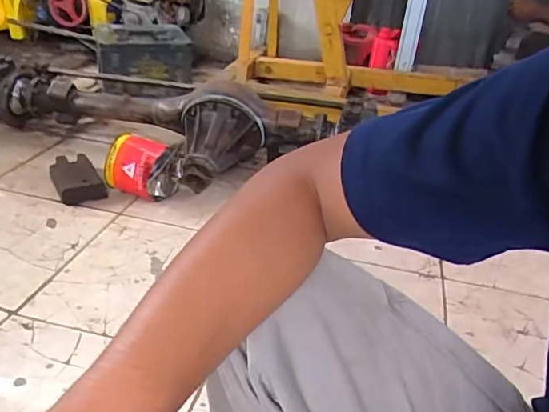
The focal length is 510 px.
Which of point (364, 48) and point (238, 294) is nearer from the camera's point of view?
point (238, 294)

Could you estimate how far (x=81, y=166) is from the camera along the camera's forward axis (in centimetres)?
145.2

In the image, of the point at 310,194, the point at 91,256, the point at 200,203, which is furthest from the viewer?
the point at 200,203

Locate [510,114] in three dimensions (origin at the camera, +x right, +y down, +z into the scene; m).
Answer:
(0.120, -0.046, 0.261)

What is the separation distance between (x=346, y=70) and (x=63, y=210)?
1.296 metres

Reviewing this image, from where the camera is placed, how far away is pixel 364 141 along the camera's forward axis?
1.061 ft

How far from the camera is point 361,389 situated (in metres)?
0.369

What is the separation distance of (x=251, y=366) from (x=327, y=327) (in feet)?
0.199

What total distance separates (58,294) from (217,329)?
867mm

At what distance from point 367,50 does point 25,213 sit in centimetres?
178.3

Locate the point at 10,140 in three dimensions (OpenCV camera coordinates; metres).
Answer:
(-0.856, -0.212, 1.658)

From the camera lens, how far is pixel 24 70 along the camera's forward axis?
1.613 m

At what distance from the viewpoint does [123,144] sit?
4.488ft

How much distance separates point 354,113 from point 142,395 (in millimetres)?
1314

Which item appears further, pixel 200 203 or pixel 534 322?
pixel 200 203

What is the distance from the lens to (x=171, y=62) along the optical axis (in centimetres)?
216.3

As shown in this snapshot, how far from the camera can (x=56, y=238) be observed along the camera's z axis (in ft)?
3.972

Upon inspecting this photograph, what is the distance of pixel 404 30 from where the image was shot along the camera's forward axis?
2.378m

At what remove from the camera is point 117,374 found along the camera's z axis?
249mm

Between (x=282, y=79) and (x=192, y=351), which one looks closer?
(x=192, y=351)

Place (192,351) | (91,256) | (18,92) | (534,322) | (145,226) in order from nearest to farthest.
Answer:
(192,351) → (534,322) → (91,256) → (145,226) → (18,92)

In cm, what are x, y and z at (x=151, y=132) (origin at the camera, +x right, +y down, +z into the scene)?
(-44.5, -26.6, 185.7)

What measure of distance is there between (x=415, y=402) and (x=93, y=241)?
3.326 feet
